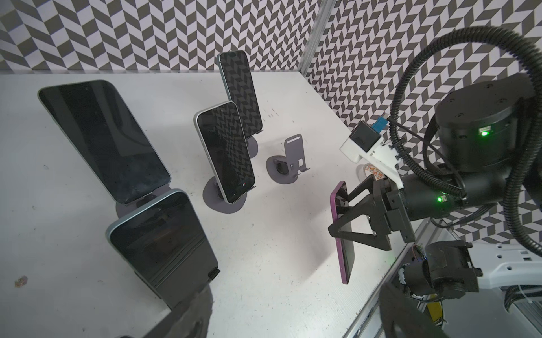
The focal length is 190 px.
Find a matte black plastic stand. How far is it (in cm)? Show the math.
Pixel: (281, 174)
Edges: (271, 177), (303, 148)
Apparent size = sqrt((303 - 271)^2 + (177 - 148)^2) = 43 px
Actual size: about 10.3 cm
Depth = focal length * actual size / apparent size = 190 * 10.3 / 43 = 45.5 cm
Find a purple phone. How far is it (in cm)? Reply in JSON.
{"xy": [337, 200], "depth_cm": 27.3}
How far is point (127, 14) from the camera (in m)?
0.41
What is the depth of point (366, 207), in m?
0.23
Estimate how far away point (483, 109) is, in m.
0.17
